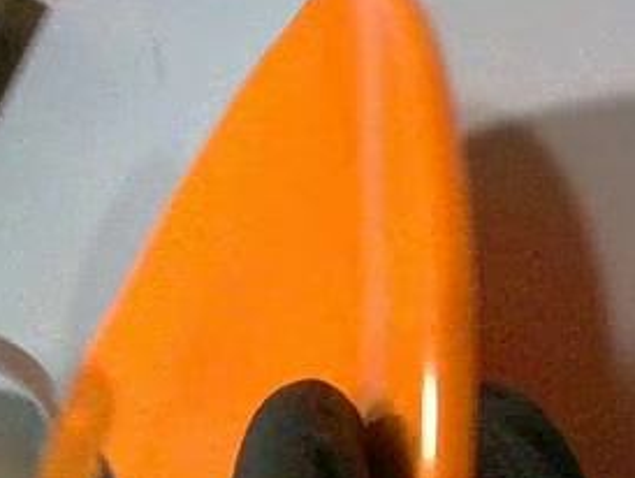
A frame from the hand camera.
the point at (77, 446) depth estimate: 25 centimeters
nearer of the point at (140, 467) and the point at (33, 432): The point at (140, 467)
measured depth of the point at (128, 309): 23 centimeters
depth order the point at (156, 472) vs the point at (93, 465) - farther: The point at (93, 465)
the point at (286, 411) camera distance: 8 centimeters
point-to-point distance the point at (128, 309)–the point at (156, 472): 5 centimeters
